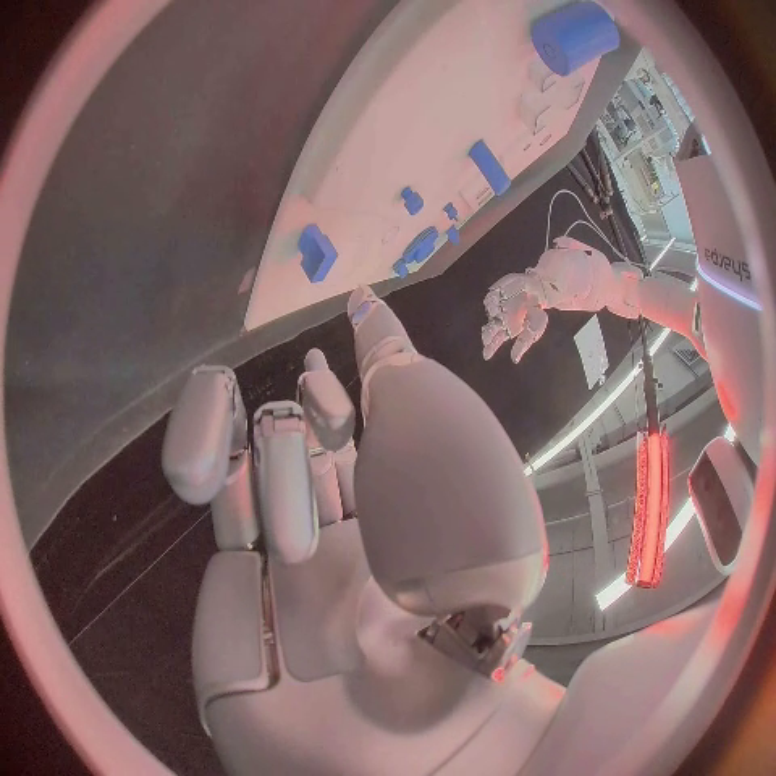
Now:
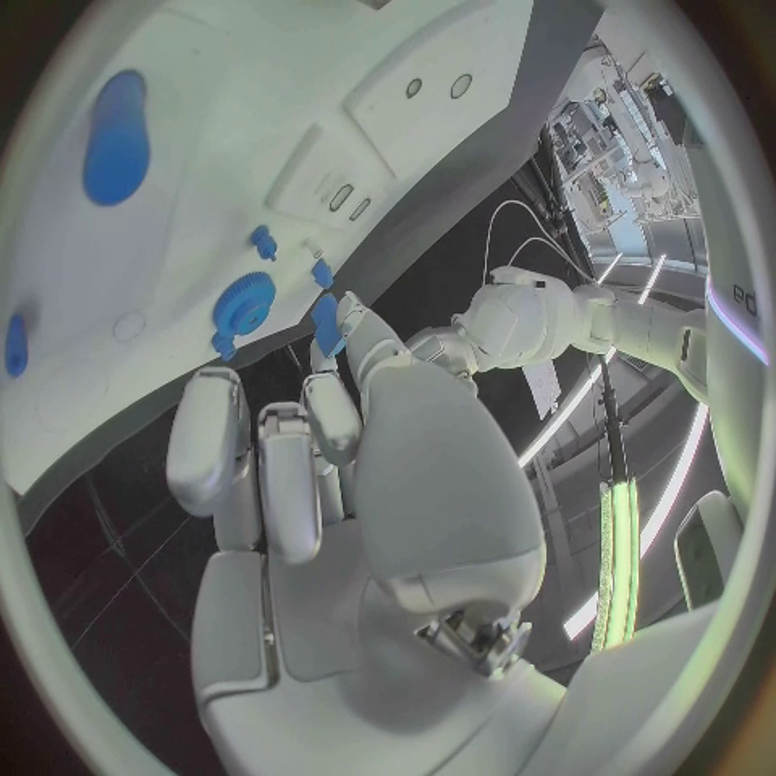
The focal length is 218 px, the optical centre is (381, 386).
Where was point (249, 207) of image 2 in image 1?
[452, 192]
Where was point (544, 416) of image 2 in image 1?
[592, 386]
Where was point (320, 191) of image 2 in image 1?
[476, 189]
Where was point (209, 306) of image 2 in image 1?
[407, 239]
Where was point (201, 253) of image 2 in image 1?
[428, 207]
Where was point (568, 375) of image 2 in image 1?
[615, 351]
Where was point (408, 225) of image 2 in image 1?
[493, 206]
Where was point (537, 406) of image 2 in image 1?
[586, 376]
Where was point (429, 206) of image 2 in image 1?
[508, 193]
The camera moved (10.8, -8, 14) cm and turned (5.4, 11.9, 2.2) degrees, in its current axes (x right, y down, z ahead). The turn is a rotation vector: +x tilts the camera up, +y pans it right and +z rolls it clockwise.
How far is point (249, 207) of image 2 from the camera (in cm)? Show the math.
Match in image 1: (452, 192)
Lens distortion: too large to triangulate
Depth: about 10.0 cm
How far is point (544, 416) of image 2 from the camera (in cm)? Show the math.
Match in image 1: (592, 386)
Lens distortion: too large to triangulate
Depth: about 101.6 cm
